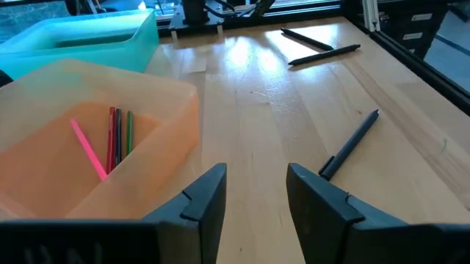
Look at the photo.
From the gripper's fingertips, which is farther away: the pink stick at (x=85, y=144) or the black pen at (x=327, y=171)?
pink stick

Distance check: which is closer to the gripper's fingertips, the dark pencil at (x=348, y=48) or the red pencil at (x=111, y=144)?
red pencil

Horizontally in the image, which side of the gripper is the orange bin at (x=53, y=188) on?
left

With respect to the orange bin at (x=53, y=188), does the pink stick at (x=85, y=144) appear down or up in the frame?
up

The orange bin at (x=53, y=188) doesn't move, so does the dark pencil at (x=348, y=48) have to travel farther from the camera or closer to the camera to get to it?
closer

